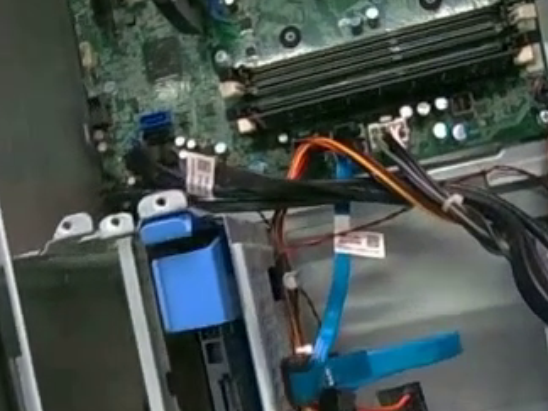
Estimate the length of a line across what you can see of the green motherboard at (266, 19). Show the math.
Real span ≈ 24.5 cm
Edges: (77, 34), (531, 0)
Span in the image = √((531 - 77)² + (34 - 0)²) = 455 px
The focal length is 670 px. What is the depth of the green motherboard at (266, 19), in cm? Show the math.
Depth = focal length · real span / span in the image = 670 · 24.5 / 455 = 36.1 cm
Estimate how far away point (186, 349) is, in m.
0.238
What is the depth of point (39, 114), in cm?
31.1
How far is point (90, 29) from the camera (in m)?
0.382
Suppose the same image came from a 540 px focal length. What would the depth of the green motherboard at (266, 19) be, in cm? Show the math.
Depth = focal length · real span / span in the image = 540 · 24.5 / 455 = 29.1 cm
